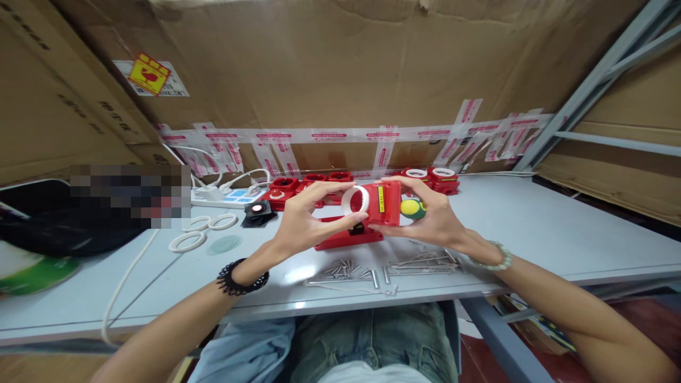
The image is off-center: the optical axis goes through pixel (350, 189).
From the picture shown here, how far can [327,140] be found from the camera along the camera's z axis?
0.417 meters

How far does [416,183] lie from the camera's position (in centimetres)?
19.2

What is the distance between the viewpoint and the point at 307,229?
184mm

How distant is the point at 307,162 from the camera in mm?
486

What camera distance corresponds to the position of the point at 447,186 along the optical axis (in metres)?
0.447

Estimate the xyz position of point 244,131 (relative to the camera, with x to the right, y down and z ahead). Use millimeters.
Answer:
(-255, -186, 402)

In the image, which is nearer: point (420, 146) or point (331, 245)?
point (331, 245)

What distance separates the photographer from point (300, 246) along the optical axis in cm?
18.6

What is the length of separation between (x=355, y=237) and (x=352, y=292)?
4.25 inches

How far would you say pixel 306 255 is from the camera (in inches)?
11.50

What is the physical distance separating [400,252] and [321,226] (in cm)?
18.5

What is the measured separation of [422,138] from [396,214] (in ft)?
1.160

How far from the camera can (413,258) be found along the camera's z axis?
28.0 cm

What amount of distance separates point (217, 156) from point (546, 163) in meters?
0.978

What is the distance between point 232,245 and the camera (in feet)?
1.054

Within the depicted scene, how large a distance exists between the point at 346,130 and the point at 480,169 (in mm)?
493

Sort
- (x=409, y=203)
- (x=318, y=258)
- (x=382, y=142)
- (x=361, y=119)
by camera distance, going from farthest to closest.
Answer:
(x=382, y=142) → (x=361, y=119) → (x=318, y=258) → (x=409, y=203)

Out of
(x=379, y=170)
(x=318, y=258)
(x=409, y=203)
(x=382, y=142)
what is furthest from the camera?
(x=379, y=170)

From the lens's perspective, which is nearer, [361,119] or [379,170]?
[361,119]

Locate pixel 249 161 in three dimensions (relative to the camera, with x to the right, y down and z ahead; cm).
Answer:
(-28.4, -10.6, 47.4)

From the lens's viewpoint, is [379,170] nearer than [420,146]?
No

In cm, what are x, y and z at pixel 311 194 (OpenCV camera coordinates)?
(-4.5, 0.7, 19.2)

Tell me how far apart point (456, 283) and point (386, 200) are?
20.1cm
